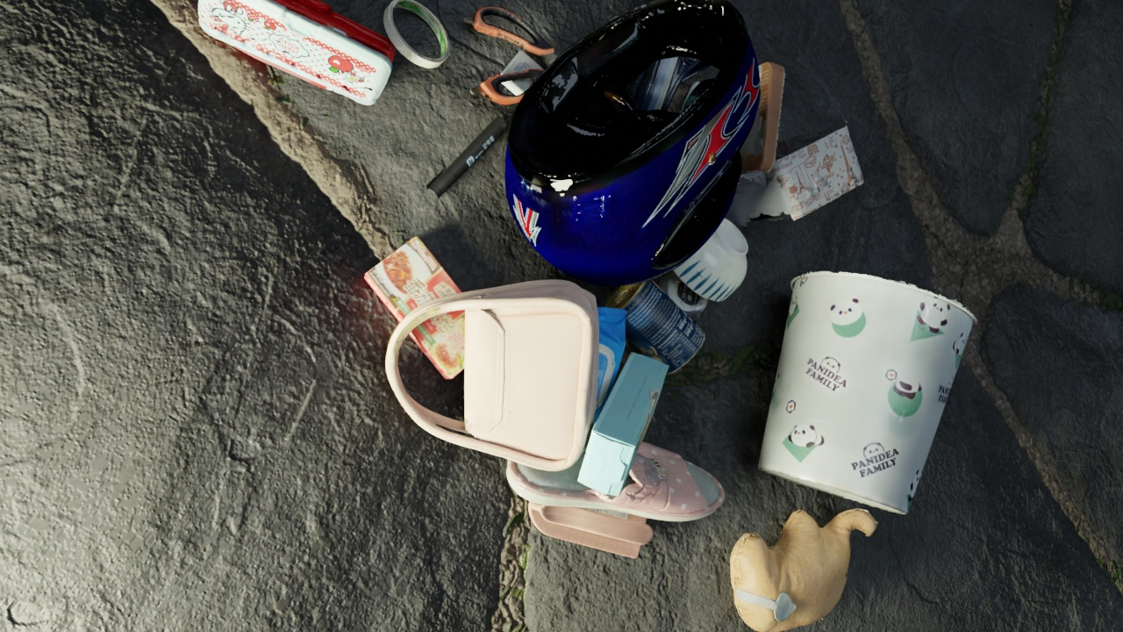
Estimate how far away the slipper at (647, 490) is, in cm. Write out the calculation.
Opposite edges: (505, 462), (724, 491)
Physical size parallel to the image plane ~ 25.6 cm
Size in pixels = sqrt((724 - 505)**2 + (491 - 462)**2) = 221 px
Focal length ~ 810 px
Depth = focal length * physical size / size in pixels = 810 * 25.6 / 221 = 93.8 cm
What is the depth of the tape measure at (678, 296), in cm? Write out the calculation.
Opposite edges: (659, 277), (702, 312)
Physical size parallel to the image plane ~ 7.2 cm
Size in pixels = sqrt((702 - 659)**2 + (312 - 277)**2) = 55 px
Depth = focal length * physical size / size in pixels = 810 * 7.2 / 55 = 106.0 cm
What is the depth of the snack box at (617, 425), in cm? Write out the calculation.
Opposite edges: (648, 357), (594, 491)
Physical size parallel to the image plane ~ 16.3 cm
Size in pixels = sqrt((648 - 594)**2 + (491 - 357)**2) = 144 px
Depth = focal length * physical size / size in pixels = 810 * 16.3 / 144 = 91.7 cm
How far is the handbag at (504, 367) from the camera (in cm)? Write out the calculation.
Opposite edges: (384, 372), (596, 372)
Physical size parallel to the image plane ~ 22.9 cm
Size in pixels = 596 - 384 = 212 px
Depth = focal length * physical size / size in pixels = 810 * 22.9 / 212 = 87.5 cm
